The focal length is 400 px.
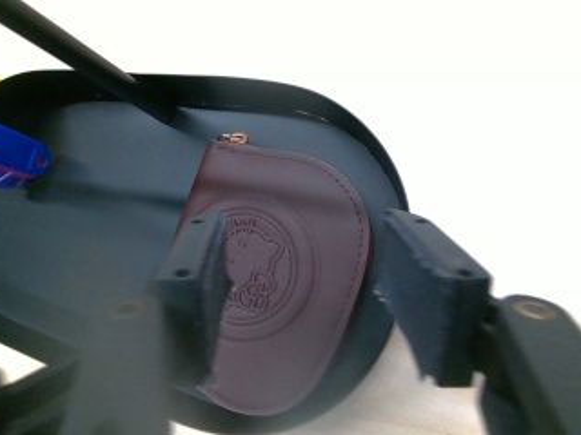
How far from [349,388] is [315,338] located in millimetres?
22

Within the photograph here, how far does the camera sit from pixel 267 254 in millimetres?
163

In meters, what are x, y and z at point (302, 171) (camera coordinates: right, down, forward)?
(0.005, -0.019, 0.165)

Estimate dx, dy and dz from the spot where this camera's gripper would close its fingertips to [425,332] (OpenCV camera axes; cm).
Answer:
(2.4, 1.7, -3.2)

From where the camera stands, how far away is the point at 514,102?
0.174 m

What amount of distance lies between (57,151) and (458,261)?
25.3 cm

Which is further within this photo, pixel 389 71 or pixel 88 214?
pixel 88 214

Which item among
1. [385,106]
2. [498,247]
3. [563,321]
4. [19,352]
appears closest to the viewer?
[563,321]

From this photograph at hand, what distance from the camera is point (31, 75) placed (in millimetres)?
229

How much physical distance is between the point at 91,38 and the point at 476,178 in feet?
0.829

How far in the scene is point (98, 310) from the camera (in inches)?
8.37

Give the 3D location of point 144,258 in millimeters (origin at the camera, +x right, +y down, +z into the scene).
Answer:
(-79, 22, 210)

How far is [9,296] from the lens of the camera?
235 millimetres

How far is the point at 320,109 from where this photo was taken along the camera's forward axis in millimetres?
185

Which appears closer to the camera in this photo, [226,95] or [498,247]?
[498,247]

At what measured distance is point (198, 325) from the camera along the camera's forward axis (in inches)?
2.93

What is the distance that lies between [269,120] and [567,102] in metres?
0.130

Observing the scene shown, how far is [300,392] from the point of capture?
153mm

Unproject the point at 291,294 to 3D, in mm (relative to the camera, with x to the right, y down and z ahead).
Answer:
(0, 31, 159)

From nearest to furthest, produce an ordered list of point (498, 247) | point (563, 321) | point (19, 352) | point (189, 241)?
point (563, 321)
point (189, 241)
point (498, 247)
point (19, 352)

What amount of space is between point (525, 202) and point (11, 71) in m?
0.335

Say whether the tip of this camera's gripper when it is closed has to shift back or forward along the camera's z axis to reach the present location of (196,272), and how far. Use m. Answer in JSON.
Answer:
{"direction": "back", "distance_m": 0.039}

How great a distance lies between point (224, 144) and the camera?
0.575ft

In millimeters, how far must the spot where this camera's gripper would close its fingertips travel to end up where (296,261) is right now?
49

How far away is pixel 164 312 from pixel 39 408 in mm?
23

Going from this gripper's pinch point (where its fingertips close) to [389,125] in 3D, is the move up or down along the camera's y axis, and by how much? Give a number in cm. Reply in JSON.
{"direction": "up", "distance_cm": 5.0}

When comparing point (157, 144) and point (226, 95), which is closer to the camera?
point (226, 95)
